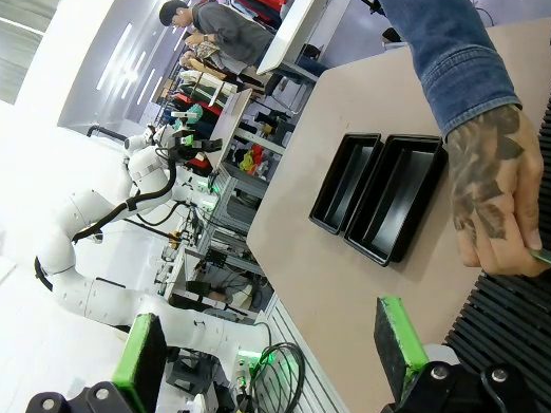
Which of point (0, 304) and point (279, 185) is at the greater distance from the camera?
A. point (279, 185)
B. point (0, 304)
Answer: B
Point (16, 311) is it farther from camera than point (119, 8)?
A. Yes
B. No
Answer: B
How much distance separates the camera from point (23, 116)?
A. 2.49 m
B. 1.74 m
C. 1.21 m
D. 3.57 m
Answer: D
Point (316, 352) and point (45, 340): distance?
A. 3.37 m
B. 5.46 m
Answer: A
